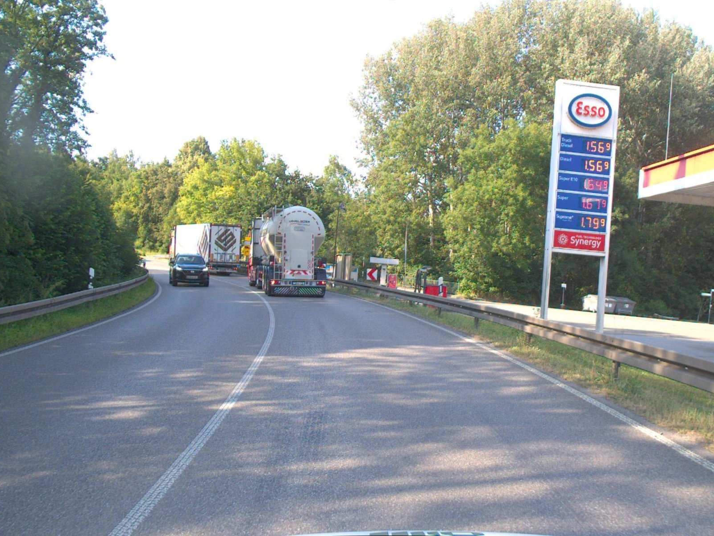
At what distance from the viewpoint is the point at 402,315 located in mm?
21828

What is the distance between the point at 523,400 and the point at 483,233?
172 ft

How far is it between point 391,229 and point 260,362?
57.7 m

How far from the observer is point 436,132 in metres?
70.6

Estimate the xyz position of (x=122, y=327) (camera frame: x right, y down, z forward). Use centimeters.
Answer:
(-542, 131, 1696)

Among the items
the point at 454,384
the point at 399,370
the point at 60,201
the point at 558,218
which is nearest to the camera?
the point at 454,384

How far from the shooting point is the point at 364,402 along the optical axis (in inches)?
321

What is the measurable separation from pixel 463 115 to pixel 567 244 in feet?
176

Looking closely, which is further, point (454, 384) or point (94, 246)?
point (94, 246)

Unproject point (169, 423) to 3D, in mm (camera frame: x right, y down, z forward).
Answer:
(-1774, 1408, 6940)

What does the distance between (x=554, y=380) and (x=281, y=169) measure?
70201 mm

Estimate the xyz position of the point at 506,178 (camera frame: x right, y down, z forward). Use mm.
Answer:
(12507, -7146, 59913)

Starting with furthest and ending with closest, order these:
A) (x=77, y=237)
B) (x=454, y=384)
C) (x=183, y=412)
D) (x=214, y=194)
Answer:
1. (x=214, y=194)
2. (x=77, y=237)
3. (x=454, y=384)
4. (x=183, y=412)

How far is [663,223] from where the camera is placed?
71614 millimetres

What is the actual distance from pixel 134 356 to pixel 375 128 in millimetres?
69639

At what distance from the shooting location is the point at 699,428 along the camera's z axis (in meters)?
6.83

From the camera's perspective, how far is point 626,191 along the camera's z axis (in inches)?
2382

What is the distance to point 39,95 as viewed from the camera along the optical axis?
135 ft

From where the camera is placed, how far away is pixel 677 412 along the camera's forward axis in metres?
7.58

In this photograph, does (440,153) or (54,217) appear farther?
(440,153)

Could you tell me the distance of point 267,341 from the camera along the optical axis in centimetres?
1427

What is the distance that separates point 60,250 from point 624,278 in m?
55.7

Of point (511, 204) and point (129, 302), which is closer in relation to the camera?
point (129, 302)
